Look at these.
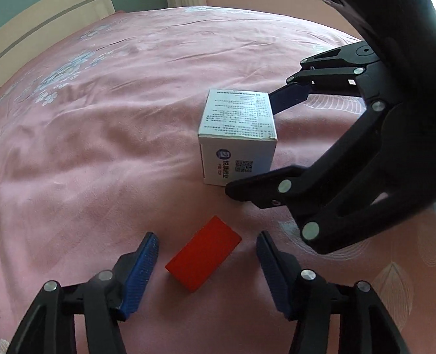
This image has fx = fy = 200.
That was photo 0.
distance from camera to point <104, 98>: 21 cm
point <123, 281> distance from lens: 7 cm
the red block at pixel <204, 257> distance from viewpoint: 9 cm
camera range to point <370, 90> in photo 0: 7 cm
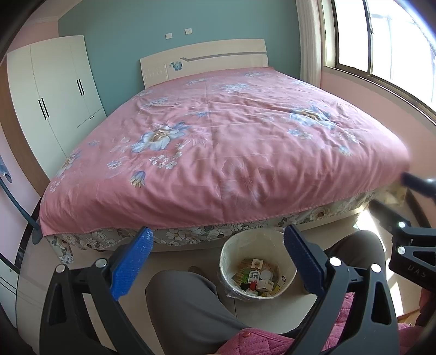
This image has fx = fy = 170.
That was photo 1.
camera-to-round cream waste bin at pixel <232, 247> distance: 55 cm
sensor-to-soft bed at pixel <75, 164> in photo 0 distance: 16 cm
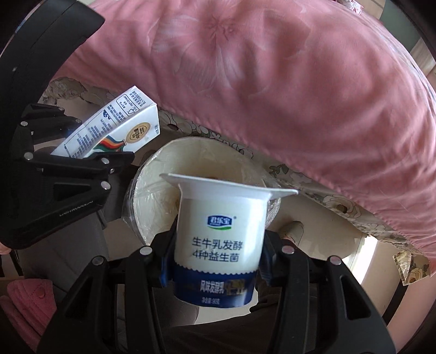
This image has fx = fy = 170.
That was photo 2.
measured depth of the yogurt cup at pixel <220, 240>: 7 cm
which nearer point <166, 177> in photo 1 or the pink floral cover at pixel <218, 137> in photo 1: Point <166, 177> in photo 1
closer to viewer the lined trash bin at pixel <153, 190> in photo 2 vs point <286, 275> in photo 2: Point <286, 275> in photo 2
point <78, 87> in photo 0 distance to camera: 25 cm
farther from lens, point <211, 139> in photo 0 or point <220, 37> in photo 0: Point <220, 37> in photo 0
